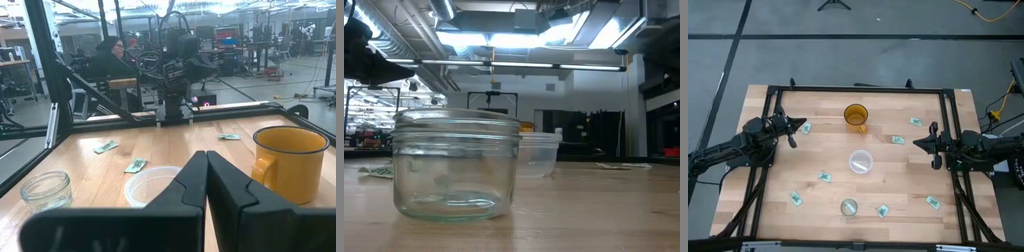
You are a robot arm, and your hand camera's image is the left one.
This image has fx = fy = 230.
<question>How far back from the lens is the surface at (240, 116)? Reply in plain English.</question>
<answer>The surface at (240, 116) sits 0.759 m from the camera.</answer>
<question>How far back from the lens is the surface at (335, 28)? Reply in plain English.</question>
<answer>The surface at (335, 28) sits 3.222 m from the camera.</answer>
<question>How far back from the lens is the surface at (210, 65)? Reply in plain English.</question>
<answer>The surface at (210, 65) sits 0.541 m from the camera.</answer>
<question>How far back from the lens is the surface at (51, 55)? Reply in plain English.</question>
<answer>The surface at (51, 55) sits 0.687 m from the camera.</answer>
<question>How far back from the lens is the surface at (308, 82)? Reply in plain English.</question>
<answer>The surface at (308, 82) sits 4.237 m from the camera.</answer>
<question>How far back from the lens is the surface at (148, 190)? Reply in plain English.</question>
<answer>The surface at (148, 190) sits 0.380 m from the camera.</answer>
